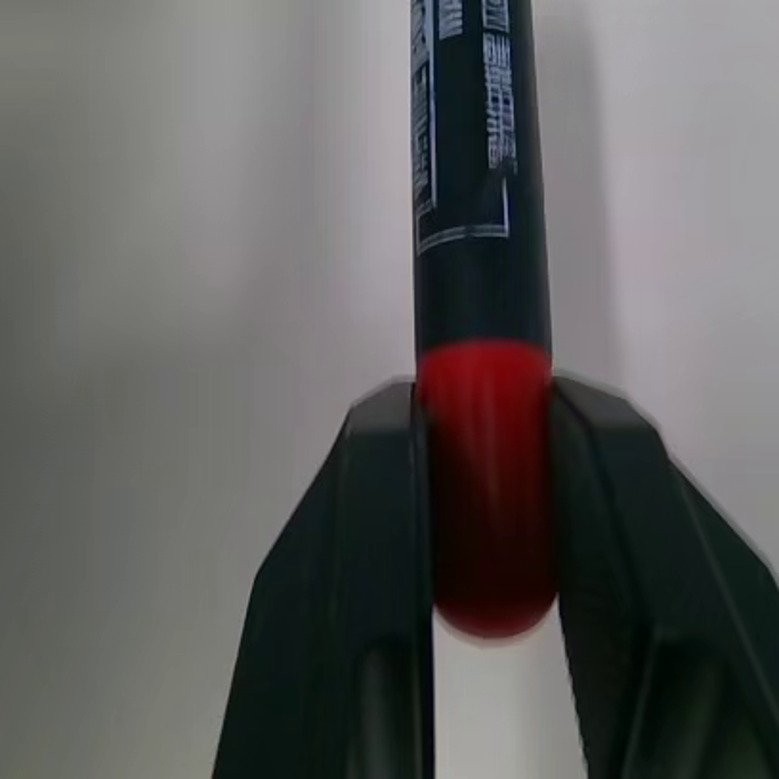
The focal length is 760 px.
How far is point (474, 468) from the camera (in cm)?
8.4
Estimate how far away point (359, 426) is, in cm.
7.8
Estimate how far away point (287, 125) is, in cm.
16.6
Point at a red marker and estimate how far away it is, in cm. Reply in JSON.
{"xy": [480, 207], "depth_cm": 9.4}
